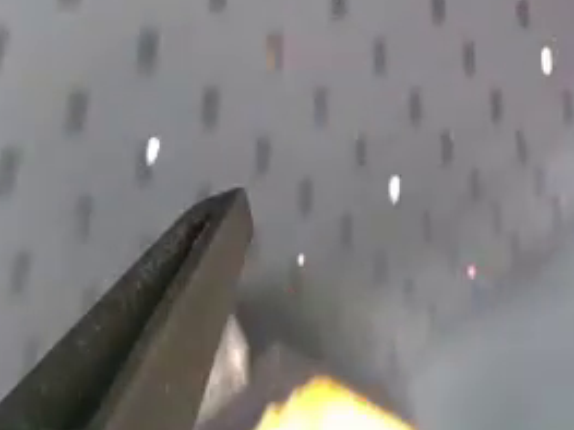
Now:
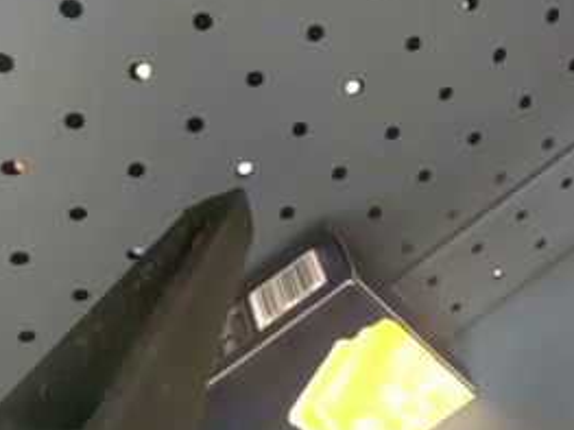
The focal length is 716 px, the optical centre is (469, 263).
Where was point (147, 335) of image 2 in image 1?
on the gripper
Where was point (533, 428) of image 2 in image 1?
out of view
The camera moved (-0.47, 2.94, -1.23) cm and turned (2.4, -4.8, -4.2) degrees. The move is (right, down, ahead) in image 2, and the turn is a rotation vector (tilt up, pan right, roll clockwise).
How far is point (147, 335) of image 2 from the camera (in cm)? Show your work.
In image 1: it moves with the camera, so can't triangulate
Estimated depth ≈ 9.3 cm
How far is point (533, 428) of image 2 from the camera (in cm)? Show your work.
In image 1: out of view, so can't triangulate
Estimated depth ≈ 30.8 cm
